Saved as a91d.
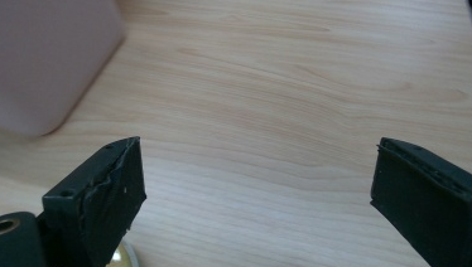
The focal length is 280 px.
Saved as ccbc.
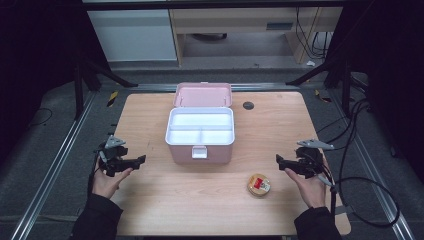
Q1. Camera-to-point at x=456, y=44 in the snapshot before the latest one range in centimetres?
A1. The point at x=456, y=44 in the snapshot before the latest one is at a depth of 25.9 centimetres.

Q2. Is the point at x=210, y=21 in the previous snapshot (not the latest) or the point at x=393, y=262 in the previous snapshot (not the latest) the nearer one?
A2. Between the point at x=210, y=21 in the previous snapshot (not the latest) and the point at x=393, y=262 in the previous snapshot (not the latest), the one more in the foreground is the point at x=393, y=262 in the previous snapshot (not the latest).

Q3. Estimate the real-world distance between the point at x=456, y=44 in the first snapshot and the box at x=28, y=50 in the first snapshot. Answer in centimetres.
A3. The actual distance between the point at x=456, y=44 in the first snapshot and the box at x=28, y=50 in the first snapshot is close to 36.2 centimetres.

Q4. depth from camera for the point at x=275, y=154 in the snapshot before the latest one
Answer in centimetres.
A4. The point at x=275, y=154 in the snapshot before the latest one has a depth from the camera of 20.9 centimetres.

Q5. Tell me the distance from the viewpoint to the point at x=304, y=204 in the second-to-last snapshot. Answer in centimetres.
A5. The point at x=304, y=204 in the second-to-last snapshot is at a depth of 18.9 centimetres.

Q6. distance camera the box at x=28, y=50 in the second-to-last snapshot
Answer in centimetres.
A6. The box at x=28, y=50 in the second-to-last snapshot lies at roughly 18.8 centimetres from the camera.

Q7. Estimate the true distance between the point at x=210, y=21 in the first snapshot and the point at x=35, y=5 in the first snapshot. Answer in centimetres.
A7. A straight line from the point at x=210, y=21 in the first snapshot to the point at x=35, y=5 in the first snapshot would be 15.8 centimetres long.

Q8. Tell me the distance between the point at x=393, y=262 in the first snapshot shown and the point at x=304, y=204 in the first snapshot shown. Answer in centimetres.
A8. The Euclidean distance from the point at x=393, y=262 in the first snapshot shown to the point at x=304, y=204 in the first snapshot shown measures 6.1 centimetres.

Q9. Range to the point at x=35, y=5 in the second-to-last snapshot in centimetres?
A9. The distance from the camera to the point at x=35, y=5 in the second-to-last snapshot is 18.4 centimetres.

